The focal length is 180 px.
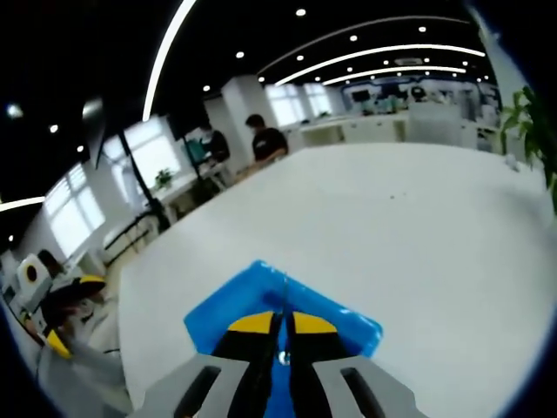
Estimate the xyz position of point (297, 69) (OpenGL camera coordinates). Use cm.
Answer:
(43.5, 411.1, -368.1)

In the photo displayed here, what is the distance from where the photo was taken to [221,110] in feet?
12.091

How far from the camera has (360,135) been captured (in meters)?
2.160

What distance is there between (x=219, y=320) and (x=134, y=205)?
83.5cm

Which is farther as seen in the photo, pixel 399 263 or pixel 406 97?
pixel 406 97

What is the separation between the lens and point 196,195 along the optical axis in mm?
2511

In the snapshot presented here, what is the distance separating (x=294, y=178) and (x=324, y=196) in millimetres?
219

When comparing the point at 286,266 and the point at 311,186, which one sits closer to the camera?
the point at 286,266

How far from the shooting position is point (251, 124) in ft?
6.624

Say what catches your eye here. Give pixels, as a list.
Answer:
- tweezers (284, 357)

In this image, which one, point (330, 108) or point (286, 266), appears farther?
point (330, 108)

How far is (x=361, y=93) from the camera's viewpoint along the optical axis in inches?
144.47

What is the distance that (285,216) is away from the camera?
0.418 metres

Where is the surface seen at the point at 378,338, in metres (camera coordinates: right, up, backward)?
(0.070, -0.083, -0.100)

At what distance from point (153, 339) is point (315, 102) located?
6566 millimetres

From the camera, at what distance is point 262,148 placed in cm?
202.2

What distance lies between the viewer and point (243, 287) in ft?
0.707

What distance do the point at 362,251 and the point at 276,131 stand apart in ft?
6.935
